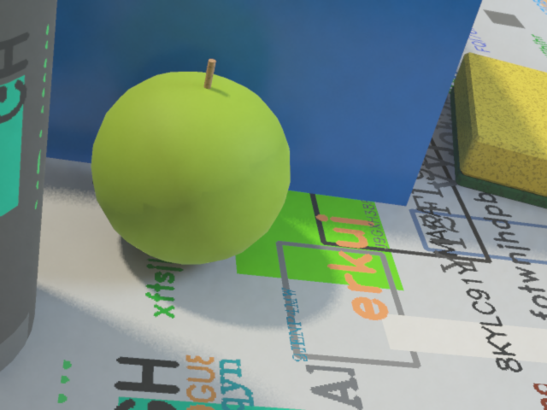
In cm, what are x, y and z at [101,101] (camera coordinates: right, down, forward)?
(-6.9, -4.2, 33.8)

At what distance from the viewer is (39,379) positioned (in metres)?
0.255

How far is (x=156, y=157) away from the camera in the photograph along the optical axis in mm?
272

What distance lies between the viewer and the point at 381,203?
0.378 m

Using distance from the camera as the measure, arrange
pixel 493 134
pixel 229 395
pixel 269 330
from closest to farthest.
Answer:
pixel 229 395
pixel 269 330
pixel 493 134

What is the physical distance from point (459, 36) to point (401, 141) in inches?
2.02

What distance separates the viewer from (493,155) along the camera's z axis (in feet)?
1.290

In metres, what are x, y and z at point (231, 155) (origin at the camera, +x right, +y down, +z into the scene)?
(-0.014, -0.016, 0.275)

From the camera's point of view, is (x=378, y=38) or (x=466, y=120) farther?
(x=466, y=120)

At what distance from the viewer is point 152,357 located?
0.272 m

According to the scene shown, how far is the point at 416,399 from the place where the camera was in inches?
11.09

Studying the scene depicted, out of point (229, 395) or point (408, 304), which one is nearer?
point (229, 395)

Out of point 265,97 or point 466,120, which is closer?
point 265,97

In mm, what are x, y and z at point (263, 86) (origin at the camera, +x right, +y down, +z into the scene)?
(-4, -48, 340)

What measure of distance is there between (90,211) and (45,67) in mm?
127

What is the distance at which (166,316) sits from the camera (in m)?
0.289

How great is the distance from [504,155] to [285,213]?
4.44 inches

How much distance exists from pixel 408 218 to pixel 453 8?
95 millimetres

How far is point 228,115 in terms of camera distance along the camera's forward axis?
28.0 centimetres

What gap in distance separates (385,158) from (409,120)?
0.021 metres

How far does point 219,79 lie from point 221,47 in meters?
0.035

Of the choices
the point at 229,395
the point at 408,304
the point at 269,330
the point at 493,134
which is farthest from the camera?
the point at 493,134

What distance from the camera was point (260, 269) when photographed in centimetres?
32.1
